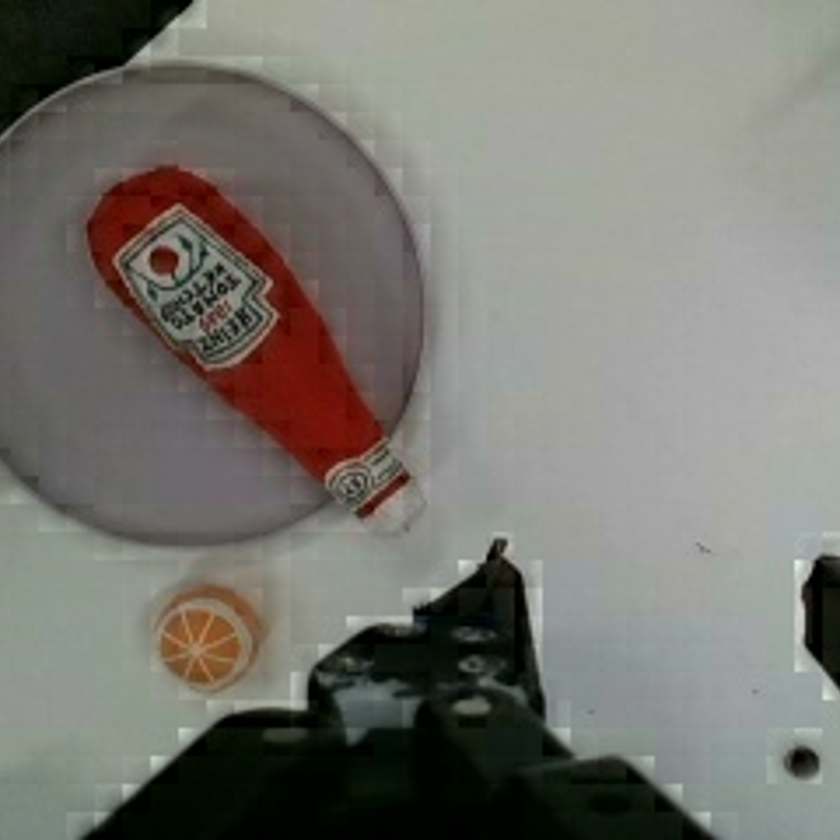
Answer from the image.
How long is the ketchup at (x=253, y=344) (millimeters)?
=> 211
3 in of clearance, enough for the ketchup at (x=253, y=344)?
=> Yes.
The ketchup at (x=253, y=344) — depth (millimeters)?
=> 508
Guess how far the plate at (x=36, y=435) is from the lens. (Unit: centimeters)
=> 55.1
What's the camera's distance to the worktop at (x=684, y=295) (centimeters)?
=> 55.4
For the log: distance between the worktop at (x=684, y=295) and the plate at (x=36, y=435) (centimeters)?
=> 33.7
